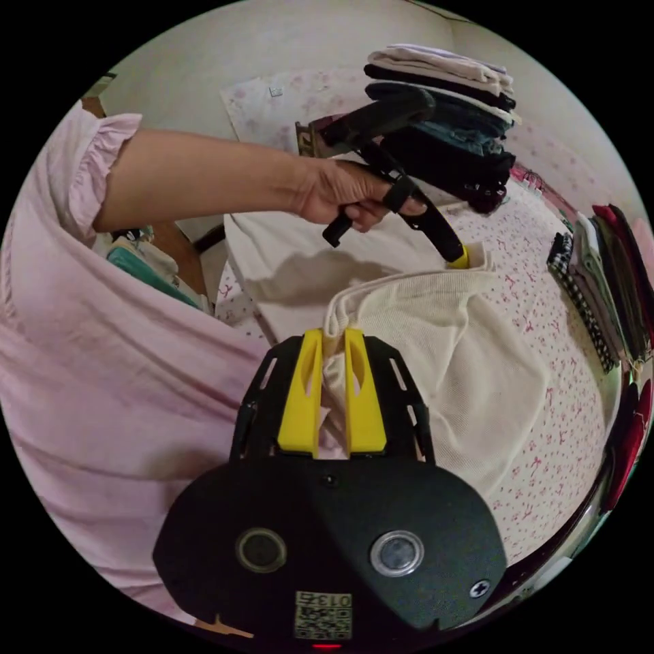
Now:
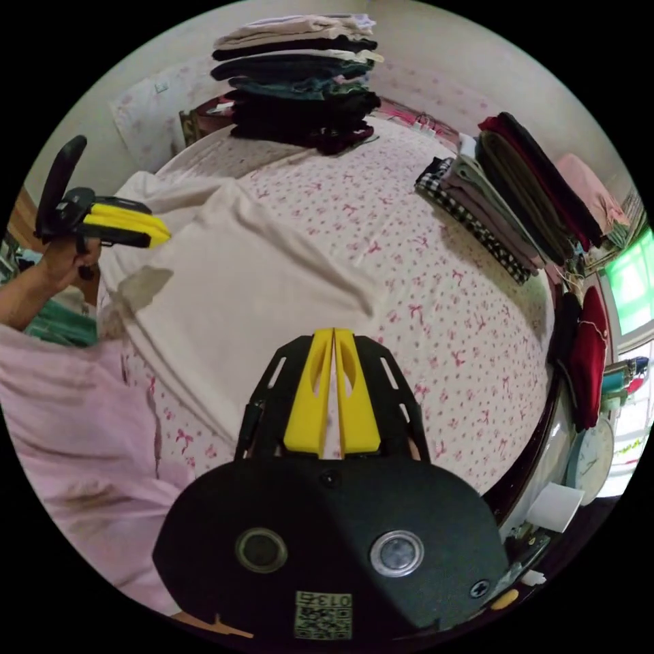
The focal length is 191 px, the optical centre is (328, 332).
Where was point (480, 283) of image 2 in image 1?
[584, 371]
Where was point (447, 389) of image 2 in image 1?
[550, 463]
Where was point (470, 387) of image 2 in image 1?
[561, 463]
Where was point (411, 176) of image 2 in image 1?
[542, 250]
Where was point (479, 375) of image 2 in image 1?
[568, 454]
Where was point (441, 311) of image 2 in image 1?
[561, 395]
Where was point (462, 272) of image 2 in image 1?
[576, 359]
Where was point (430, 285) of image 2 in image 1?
[558, 370]
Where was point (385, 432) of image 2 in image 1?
on the gripper
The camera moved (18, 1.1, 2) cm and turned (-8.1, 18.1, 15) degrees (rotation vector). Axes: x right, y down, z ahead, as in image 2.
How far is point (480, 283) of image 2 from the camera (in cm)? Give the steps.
Same point in image 1: (584, 371)
Lens distortion: too large to triangulate
Estimated depth ~ 31.7 cm
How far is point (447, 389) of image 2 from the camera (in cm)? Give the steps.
Same point in image 1: (550, 463)
Lens distortion: too large to triangulate
Estimated depth ~ 25.3 cm
